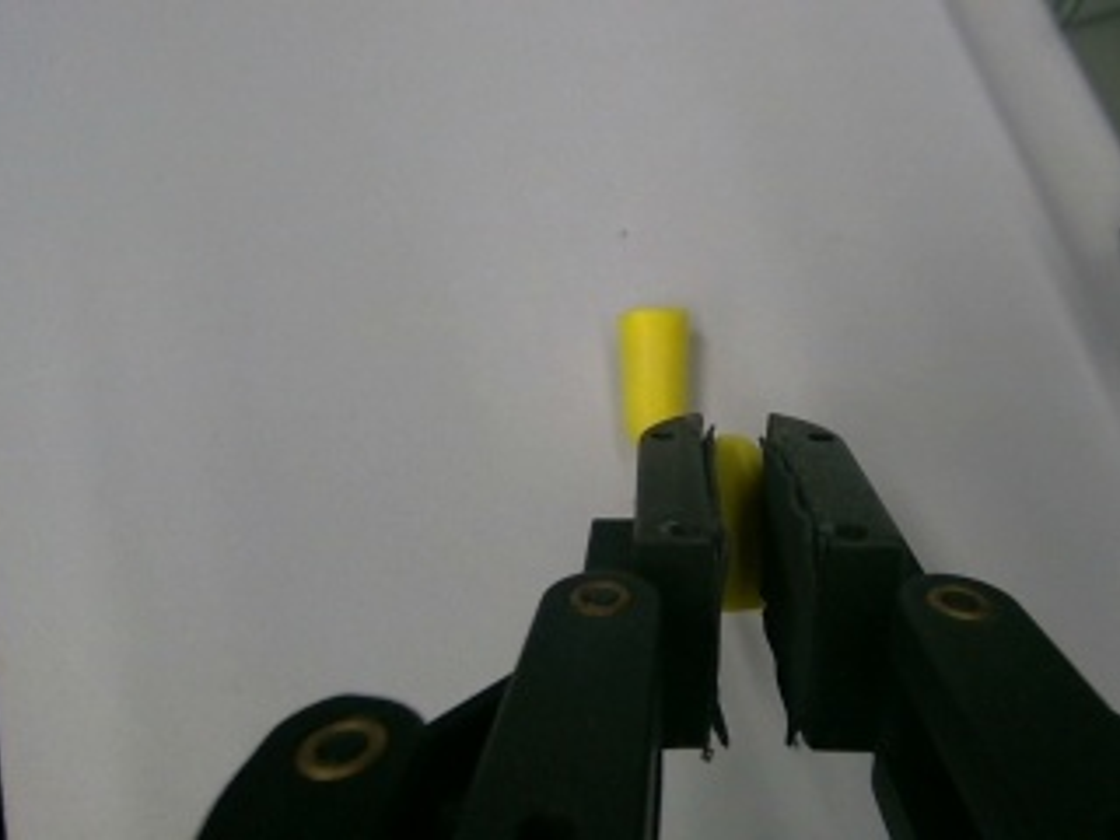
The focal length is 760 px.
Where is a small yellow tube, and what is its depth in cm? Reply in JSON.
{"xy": [649, 327], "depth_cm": 12.9}
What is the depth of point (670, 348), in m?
0.129
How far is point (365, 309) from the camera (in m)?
0.146
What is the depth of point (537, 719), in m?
0.054
